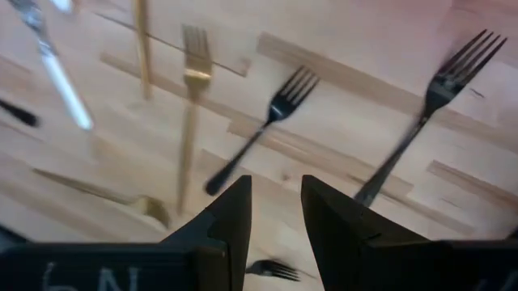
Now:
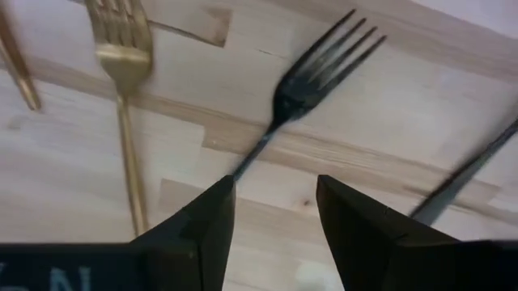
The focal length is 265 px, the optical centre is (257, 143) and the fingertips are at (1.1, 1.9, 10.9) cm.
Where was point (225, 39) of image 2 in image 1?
[246, 73]
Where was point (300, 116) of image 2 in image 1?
[282, 119]
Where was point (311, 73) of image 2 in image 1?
[288, 94]
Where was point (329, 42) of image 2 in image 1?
[296, 78]
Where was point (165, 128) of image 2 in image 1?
[209, 118]
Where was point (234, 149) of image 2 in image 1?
[244, 135]
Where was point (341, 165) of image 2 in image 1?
[306, 153]
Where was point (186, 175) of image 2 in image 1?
[215, 148]
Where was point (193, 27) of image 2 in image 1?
[232, 66]
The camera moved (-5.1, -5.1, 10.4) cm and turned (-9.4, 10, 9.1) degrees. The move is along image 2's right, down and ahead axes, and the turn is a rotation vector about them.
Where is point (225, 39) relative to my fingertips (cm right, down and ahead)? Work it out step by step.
Same point in image 1: (246, 73)
Lens distortion: small
Corrected for the turn = (246, 73) rotated by (9.4, -10, -9.1) degrees = (181, 28)
Parallax in x = 181 - 225 = -44 px
Pixels from centre = 181 - 257 = -76 px
Depth = (focal length × move right - pixels from centre × move ahead) / parallax = (265 × (-5.1) - (-76) × 10.4) / (-44) = (-1351.5 - (-790.4)) / (-44) = -561.1 / (-44) = 12.8 cm
Right of the camera = (x - centre x) × depth / focal length = (225 - 257) × 12.8 / 265 = -1.5 cm
Down from the camera = (y - centre y) × depth / focal length = (39 - 143) × 12.8 / 265 = -5.0 cm
From the fingertips = (right, down, depth) - fingertips = (-1.5, -5.0, 12.8) - (1.1, 1.9, 10.9) = (-2.6, -6.9, 1.9) cm
Between the fingers? no
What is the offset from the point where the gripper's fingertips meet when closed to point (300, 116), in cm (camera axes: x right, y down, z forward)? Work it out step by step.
Same point in image 1: (282, 119)
Lens distortion: small
Corrected for the turn = (282, 119) rotated by (9.4, -10, -9.1) degrees = (228, 74)
Parallax in x = 228 - 300 = -72 px
Pixels from centre = 228 - 257 = -29 px
Depth = (focal length × move right - pixels from centre × move ahead) / parallax = (265 × (-5.1) - (-29) × 10.4) / (-72) = (-1351.5 - (-301.6)) / (-72) = -1049.9 / (-72) = 14.6 cm
Right of the camera = (x - centre x) × depth / focal length = (300 - 257) × 14.6 / 265 = 2.4 cm
Down from the camera = (y - centre y) × depth / focal length = (116 - 143) × 14.6 / 265 = -1.5 cm
From the fingertips = (right, down, depth) - fingertips = (2.4, -1.5, 14.6) - (1.1, 1.9, 10.9) = (1.3, -3.4, 3.7) cm
Between the fingers? no
